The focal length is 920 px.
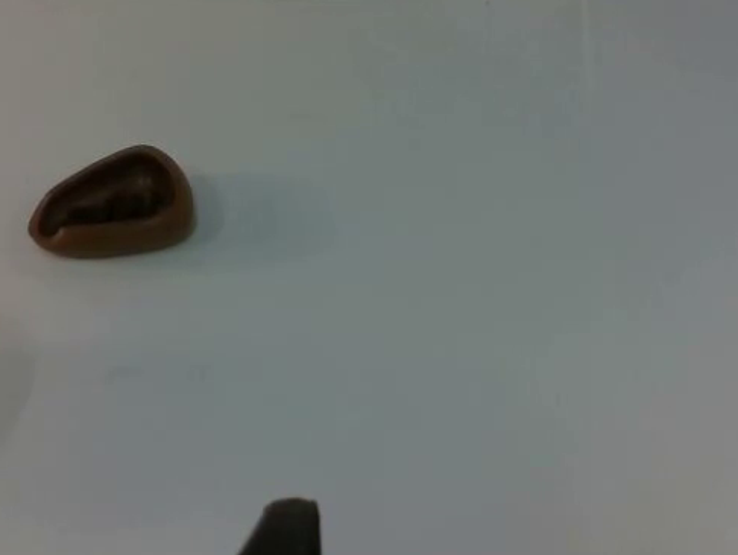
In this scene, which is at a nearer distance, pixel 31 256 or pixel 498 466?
pixel 498 466

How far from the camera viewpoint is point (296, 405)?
0.466m

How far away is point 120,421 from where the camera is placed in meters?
0.462

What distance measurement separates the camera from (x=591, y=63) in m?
0.662

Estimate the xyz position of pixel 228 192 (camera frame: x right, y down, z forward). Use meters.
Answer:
(-0.088, -0.053, 0.579)

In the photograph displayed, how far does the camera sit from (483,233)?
54.9 centimetres

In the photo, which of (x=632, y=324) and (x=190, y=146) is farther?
(x=190, y=146)

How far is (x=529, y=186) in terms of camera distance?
57.6 cm

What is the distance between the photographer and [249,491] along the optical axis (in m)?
0.433

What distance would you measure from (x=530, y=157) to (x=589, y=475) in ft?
0.766

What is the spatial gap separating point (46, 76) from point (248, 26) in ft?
0.497

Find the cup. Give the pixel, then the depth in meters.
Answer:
(111, 202), 0.534 meters

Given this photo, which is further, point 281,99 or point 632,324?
point 281,99

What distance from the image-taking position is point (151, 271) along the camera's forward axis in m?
0.534

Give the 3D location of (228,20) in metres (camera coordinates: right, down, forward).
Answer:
(-0.107, -0.195, 0.713)

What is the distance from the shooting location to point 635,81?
0.646 meters

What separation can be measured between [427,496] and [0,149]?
1.233 ft

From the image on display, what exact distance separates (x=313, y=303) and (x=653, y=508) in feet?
0.676
